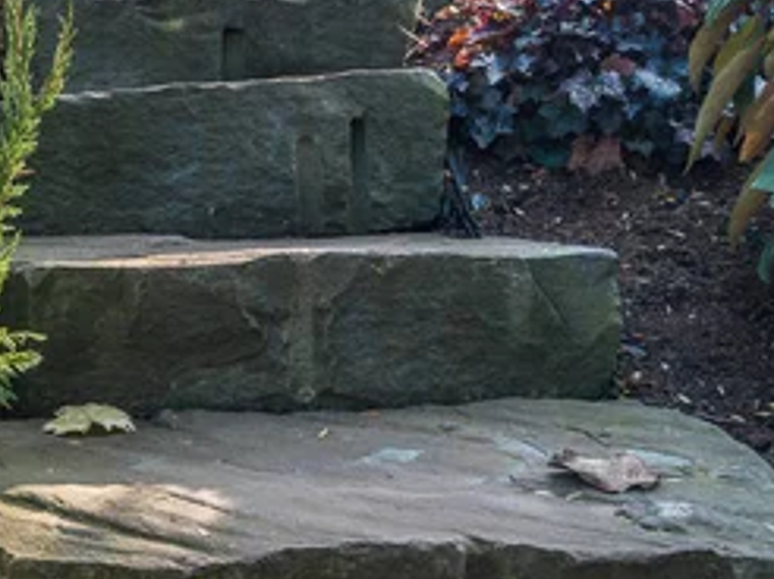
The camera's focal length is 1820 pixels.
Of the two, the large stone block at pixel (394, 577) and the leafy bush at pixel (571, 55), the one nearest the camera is the large stone block.
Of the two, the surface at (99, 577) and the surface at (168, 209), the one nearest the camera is the surface at (99, 577).
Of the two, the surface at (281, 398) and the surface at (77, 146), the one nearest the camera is the surface at (281, 398).
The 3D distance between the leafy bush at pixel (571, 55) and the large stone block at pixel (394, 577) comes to 1.84 m.
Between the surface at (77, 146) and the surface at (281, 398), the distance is 0.63 m.
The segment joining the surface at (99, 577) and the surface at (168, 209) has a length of 1.19 m.
